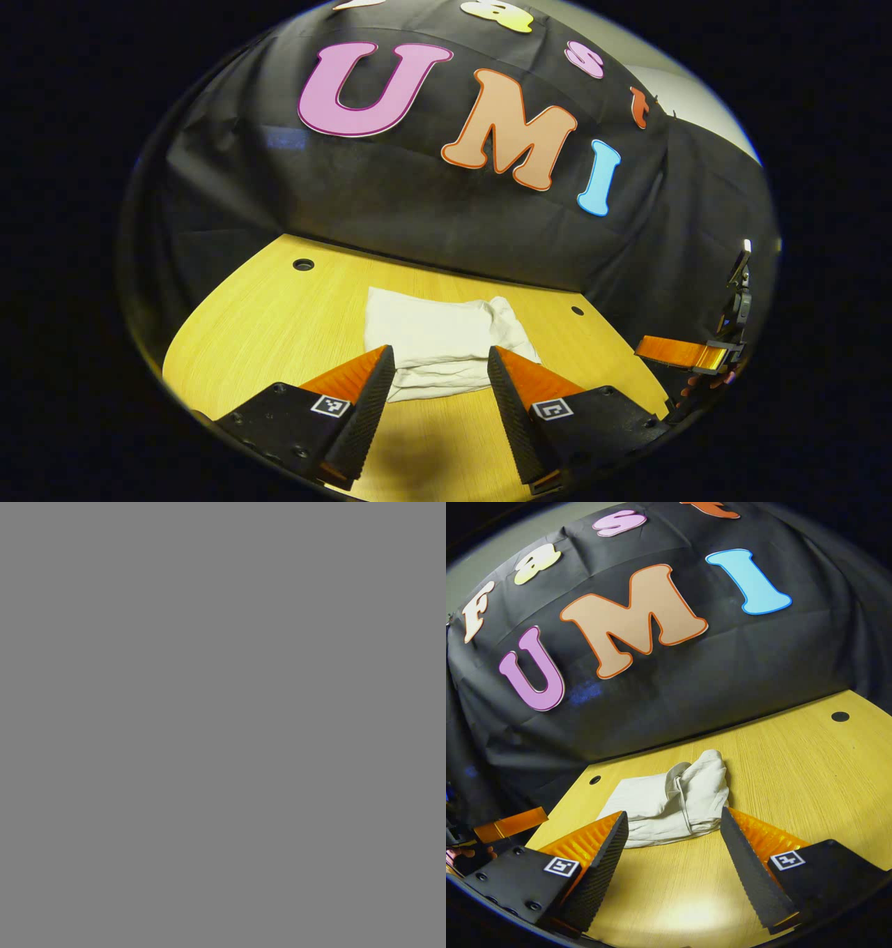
What's the depth of the spot at pixel (324, 285) in this frame? (Unit: inches) Tell me briefly. Answer: About 16.5 inches.
Report the depth value at the spot at pixel (297, 154). (Unit: inches) Tell me briefly. Answer: I'd estimate 14.3 inches.
What's the as-the-crow-flies distance from the black cloth wall at (390, 203) to the yellow wooden bench at (278, 329)? (Unit: inches) Tell me briefly. Answer: The distance is about 14.8 inches.
Less than 40 inches between the lens and the black cloth wall at (390, 203)? Write 1 for yes and 0 for no. Answer: 1
